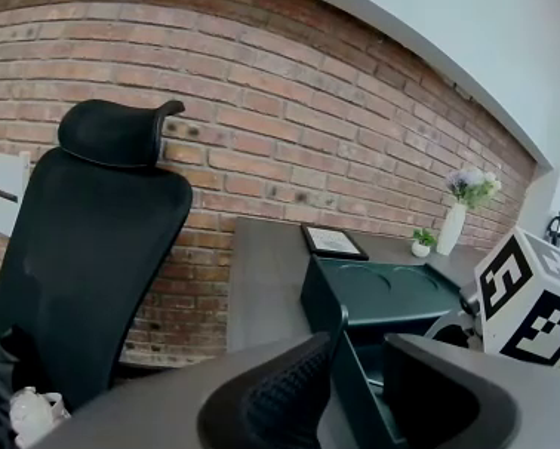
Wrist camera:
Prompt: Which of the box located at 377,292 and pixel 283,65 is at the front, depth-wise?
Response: The box located at 377,292 is closer to the camera.

